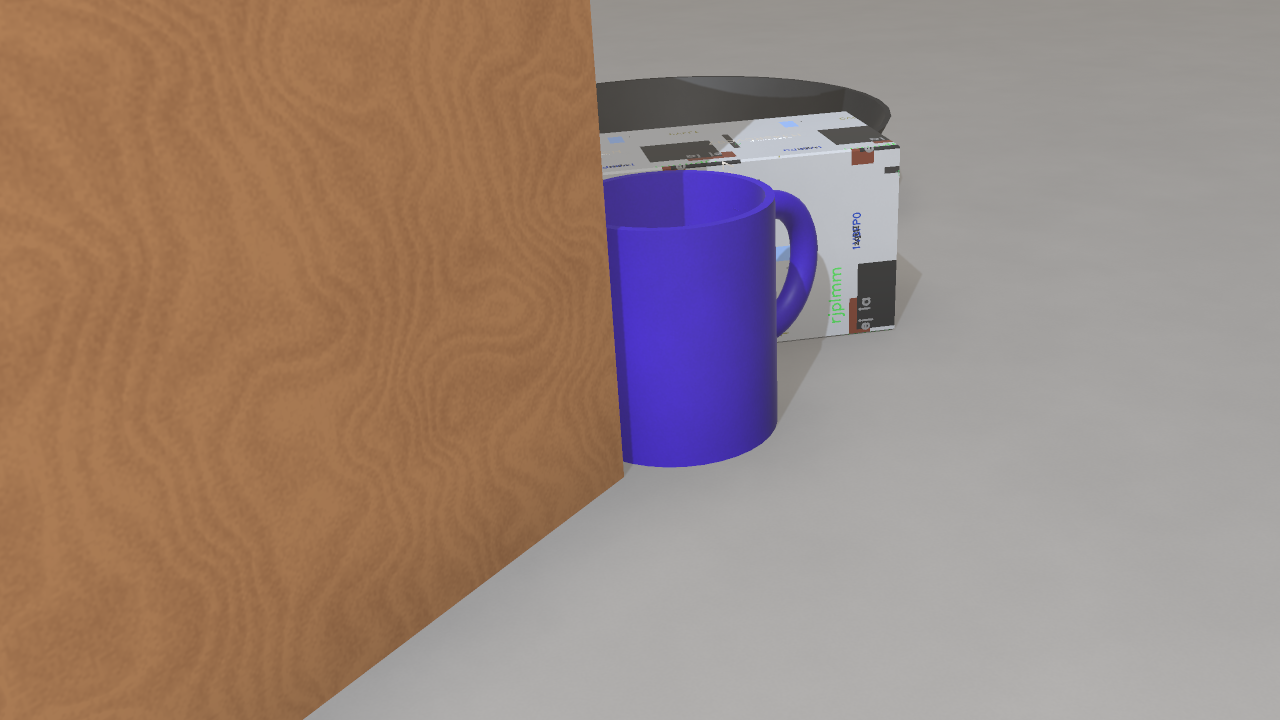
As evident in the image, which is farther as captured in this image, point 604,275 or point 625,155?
point 625,155

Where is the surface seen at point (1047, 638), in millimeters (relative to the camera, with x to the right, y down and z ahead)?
(98, 67, 283)

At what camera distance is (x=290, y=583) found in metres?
0.261

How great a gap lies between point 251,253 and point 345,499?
64mm

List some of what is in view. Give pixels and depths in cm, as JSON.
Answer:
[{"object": "mug", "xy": [700, 310], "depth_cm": 35.1}]

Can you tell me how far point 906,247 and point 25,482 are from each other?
425 mm

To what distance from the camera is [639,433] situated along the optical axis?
0.369 meters

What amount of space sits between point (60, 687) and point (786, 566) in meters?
0.178

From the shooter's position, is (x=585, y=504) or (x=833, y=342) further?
(x=833, y=342)

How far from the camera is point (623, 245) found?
0.345 meters

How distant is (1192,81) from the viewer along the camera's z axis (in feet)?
2.798

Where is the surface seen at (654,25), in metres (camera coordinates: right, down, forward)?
(0.016, -0.362, 1.271)

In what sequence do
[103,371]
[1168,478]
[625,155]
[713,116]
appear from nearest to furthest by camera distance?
[103,371], [1168,478], [625,155], [713,116]

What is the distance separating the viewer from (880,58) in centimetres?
101.0

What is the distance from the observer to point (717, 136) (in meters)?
0.461

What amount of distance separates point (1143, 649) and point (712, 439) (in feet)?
0.459

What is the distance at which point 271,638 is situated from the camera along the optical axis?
0.851 feet

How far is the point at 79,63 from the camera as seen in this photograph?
19.9 cm
